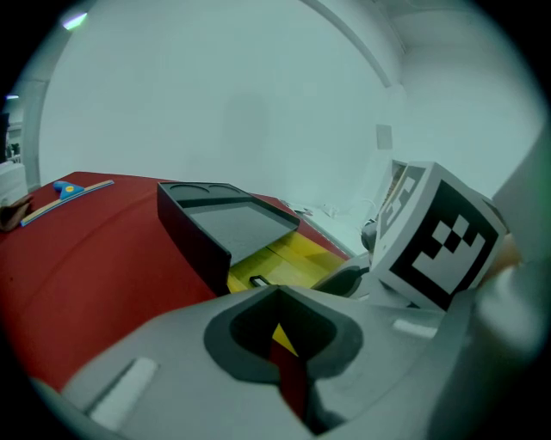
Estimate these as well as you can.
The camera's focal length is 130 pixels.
the box @ (288, 253) depth (from camera): 28.3 centimetres
depth to the surface at (361, 143): 83.8 centimetres
closer one (the surface at (169, 209), the surface at (290, 148)): The surface at (169, 209)
farther one between the surface at (265, 272) and the surface at (259, 126): The surface at (259, 126)
shallower of the surface at (352, 189) and the surface at (325, 131): The surface at (325, 131)
